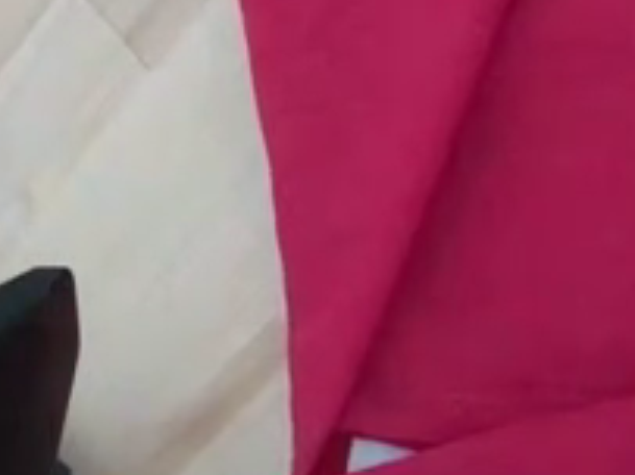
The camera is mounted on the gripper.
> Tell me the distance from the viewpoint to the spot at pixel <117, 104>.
12.6 in
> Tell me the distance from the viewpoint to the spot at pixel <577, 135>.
9.8 in
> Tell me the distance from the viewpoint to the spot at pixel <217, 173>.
12.0 in
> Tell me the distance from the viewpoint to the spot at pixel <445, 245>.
10.3 in
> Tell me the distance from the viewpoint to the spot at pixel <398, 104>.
10.2 in
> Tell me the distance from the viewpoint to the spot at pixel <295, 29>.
10.7 in
